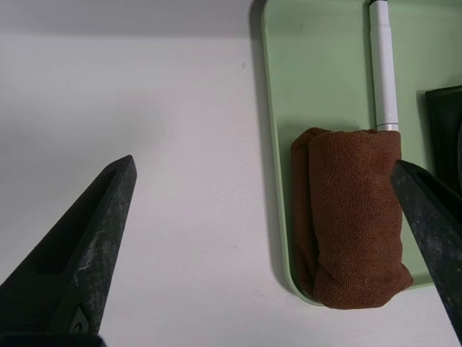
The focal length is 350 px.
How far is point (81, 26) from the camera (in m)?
0.253
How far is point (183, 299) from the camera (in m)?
0.259
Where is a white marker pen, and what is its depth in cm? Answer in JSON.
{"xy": [379, 23], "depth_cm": 30.3}
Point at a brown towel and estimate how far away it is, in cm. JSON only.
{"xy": [353, 274], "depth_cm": 23.4}
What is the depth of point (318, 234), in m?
0.255
